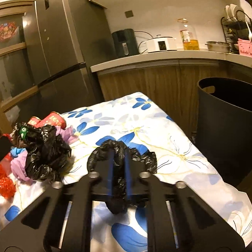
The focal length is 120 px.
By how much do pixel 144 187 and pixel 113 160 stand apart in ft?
0.133

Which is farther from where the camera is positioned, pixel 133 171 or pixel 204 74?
pixel 204 74

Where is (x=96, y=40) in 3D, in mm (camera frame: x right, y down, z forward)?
(-249, -767, 828)

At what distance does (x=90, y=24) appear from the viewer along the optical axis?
0.709m

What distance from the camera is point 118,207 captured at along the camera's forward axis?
99 mm

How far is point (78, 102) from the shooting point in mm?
882

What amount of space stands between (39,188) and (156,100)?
0.812 m

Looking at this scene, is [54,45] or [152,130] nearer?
[152,130]

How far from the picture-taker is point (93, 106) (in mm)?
453

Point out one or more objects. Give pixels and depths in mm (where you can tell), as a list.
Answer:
- black bin (236, 114)
- smaller crumpled black bag (120, 153): 117 mm

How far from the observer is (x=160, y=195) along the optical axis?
0.059 meters

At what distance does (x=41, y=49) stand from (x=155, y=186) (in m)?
1.209

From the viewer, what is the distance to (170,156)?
0.169 meters

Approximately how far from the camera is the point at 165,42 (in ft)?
2.368

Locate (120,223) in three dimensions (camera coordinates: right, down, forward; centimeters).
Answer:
(-0.3, 10.6, 9.5)

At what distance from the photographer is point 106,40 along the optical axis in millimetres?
968

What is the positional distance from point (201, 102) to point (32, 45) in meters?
1.368

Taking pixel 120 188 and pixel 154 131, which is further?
pixel 154 131
